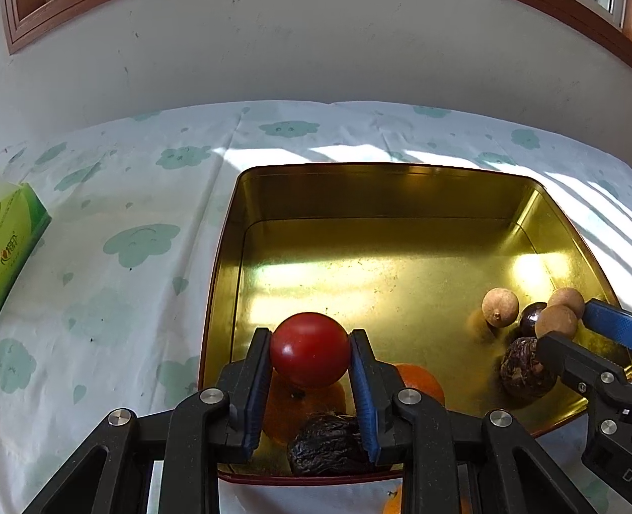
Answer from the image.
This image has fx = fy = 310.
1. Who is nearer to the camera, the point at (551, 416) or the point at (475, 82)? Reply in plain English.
Pretty sure it's the point at (551, 416).
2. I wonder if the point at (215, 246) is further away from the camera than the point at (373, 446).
yep
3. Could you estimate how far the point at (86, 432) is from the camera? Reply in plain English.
Close to 119mm.
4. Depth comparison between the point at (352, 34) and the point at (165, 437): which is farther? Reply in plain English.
The point at (352, 34), it's more distant.
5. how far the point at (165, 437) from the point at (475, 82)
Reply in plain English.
About 638mm, straight-line.
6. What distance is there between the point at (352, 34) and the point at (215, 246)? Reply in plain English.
It's about 432mm.
